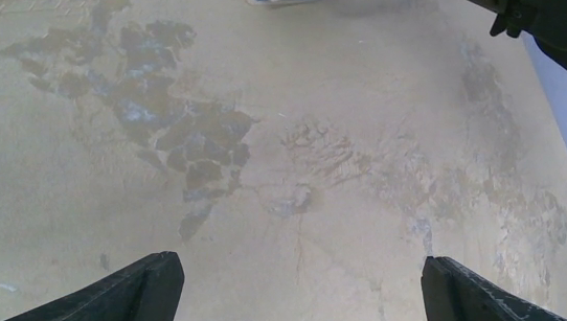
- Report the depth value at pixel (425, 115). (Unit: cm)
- Pixel (425, 115) sits about 49.6 cm away.
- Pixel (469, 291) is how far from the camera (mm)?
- It's 102 mm away.
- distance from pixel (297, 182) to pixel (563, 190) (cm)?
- Around 44.1 cm, point to point.
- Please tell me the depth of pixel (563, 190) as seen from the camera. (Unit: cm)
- 60.2 cm or so.
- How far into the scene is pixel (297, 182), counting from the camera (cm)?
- Maybe 39.0 cm.
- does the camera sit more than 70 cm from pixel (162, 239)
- no
